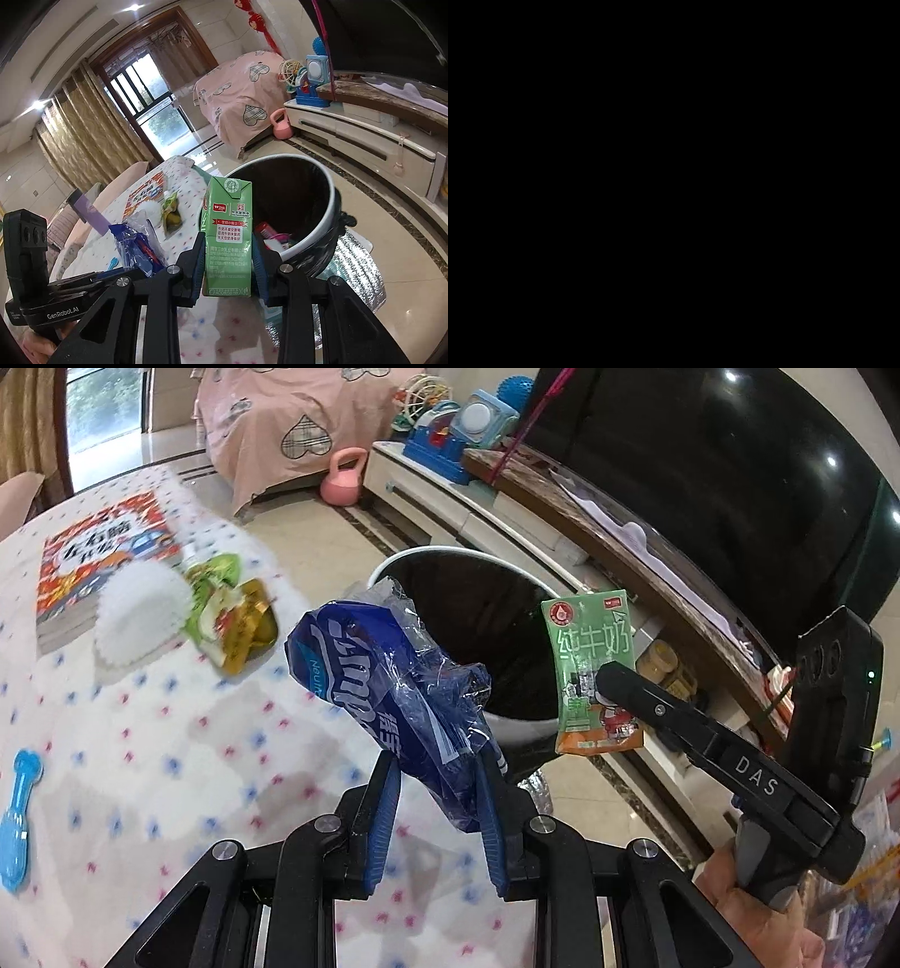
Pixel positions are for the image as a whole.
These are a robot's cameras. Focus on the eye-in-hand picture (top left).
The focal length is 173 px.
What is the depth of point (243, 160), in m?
1.442
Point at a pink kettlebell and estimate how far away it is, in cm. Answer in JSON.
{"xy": [281, 124], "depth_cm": 131.2}
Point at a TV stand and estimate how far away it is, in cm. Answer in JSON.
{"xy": [364, 140], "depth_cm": 58.0}
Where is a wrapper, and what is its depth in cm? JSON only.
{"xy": [134, 246], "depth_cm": 14.5}
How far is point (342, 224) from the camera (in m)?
0.193
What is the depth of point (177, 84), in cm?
286.4
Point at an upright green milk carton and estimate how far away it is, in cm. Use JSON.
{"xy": [228, 244], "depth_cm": 11.0}
